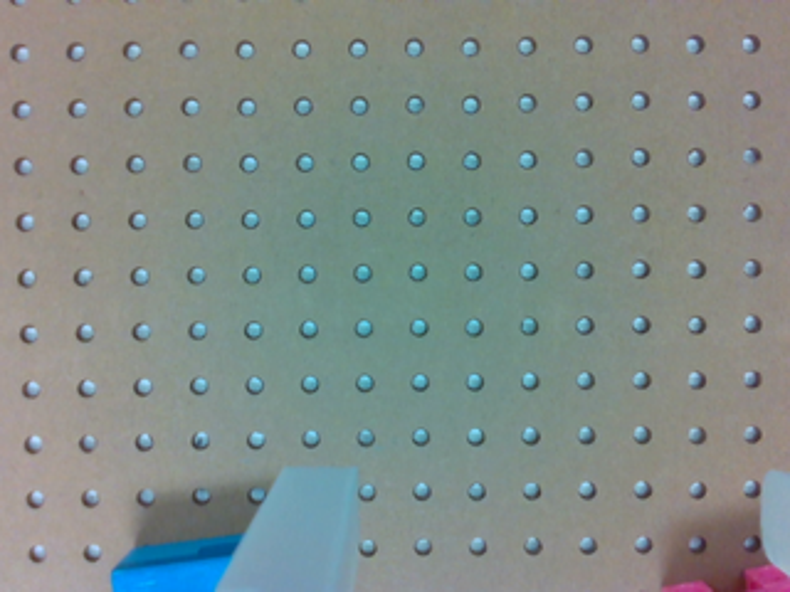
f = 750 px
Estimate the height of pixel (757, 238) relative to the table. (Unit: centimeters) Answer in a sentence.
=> It's 0.0 cm up.
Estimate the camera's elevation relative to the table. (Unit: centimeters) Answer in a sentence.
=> It's 34.7 cm up.
